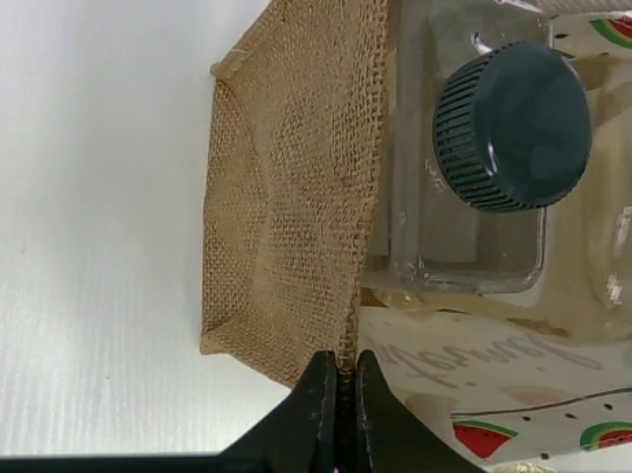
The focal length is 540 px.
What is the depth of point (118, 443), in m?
0.252
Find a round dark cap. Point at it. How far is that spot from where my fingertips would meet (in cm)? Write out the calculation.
Where the fingertips would meet: at (344, 365), depth ≈ 14.9 cm
Round dark cap: at (512, 138), depth ≈ 11.0 cm
Forward = object depth − fingertip depth = 11.0 − 14.9 = -3.9 cm
Right of the fingertips ≈ 3.5 cm
Down from the fingertips ≈ -5.2 cm
Straight-line distance = √(forward² + right² + down²) = √((-3.9)² + 3.5² + (-5.2)²) = 7.4 cm
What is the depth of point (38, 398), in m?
0.237
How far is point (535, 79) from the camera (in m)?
0.111
